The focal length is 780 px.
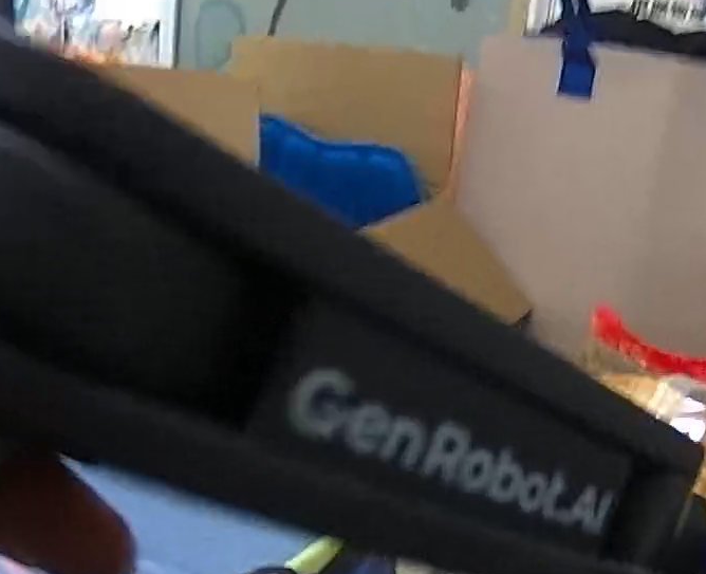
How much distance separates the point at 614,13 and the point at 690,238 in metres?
0.301

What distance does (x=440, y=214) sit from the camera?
0.851 meters

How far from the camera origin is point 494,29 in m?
1.156

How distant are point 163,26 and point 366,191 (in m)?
1.005

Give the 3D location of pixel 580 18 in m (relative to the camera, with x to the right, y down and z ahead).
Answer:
(0.228, -0.287, 0.774)

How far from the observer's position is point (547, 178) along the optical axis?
825 mm

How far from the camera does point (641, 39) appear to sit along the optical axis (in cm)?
80.1

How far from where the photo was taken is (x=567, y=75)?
795 millimetres

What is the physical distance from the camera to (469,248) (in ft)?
2.784

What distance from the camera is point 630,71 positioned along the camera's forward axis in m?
0.757

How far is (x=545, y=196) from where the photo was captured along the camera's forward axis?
2.726 feet

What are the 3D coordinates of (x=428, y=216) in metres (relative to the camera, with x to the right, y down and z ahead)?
(0.079, -0.075, 0.832)

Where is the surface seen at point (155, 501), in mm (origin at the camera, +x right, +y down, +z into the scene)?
(-109, 111, 402)

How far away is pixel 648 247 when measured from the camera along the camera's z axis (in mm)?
775

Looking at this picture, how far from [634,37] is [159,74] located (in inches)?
19.95
